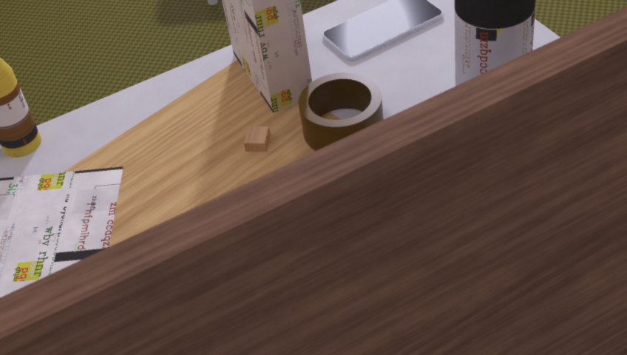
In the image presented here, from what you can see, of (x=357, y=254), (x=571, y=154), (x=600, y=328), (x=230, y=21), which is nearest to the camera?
(x=357, y=254)

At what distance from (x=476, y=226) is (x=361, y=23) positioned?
861 mm

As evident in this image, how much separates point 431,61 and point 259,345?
0.847 metres

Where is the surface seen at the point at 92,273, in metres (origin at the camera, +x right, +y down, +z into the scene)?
(-0.088, 0.038, 0.378)

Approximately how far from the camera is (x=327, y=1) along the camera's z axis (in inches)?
112.19

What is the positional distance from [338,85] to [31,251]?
0.412 metres

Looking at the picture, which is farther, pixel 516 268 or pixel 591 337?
pixel 591 337

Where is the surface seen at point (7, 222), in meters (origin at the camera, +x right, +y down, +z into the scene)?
(-0.360, 0.053, 1.111)

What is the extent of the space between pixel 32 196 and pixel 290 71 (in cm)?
34.8

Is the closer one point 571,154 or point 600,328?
point 571,154

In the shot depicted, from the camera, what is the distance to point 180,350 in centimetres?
41.6

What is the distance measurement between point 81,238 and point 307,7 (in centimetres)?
186.7

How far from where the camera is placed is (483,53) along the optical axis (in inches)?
41.08

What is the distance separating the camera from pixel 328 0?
2852mm

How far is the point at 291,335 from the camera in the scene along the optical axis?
0.450 metres

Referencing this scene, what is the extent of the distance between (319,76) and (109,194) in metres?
0.315

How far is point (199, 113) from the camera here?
121.4 cm

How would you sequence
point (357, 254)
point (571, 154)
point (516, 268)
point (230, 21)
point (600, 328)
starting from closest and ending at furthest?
point (357, 254) < point (571, 154) < point (516, 268) < point (600, 328) < point (230, 21)

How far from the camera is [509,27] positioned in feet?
3.334

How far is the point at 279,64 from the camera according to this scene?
1.153 meters

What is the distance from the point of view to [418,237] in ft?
1.490

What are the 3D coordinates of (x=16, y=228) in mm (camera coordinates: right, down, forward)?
(-346, 60, 1102)

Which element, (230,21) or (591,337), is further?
(230,21)
